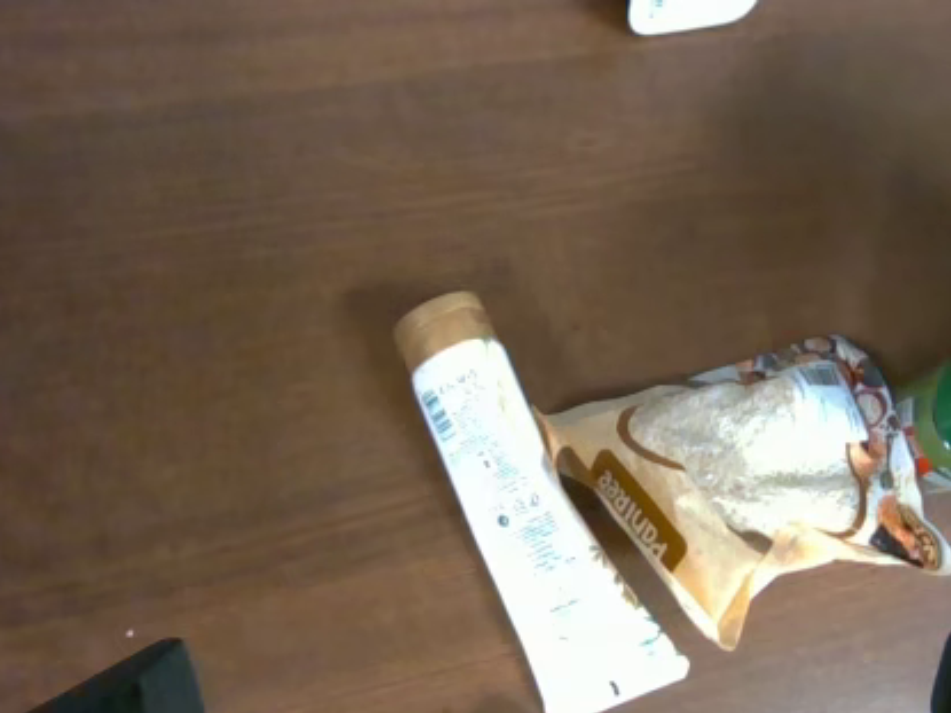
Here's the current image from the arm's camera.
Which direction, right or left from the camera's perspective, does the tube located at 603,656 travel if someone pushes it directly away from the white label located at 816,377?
left
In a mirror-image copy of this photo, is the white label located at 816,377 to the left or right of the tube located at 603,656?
left
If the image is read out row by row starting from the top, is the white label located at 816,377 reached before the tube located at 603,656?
yes
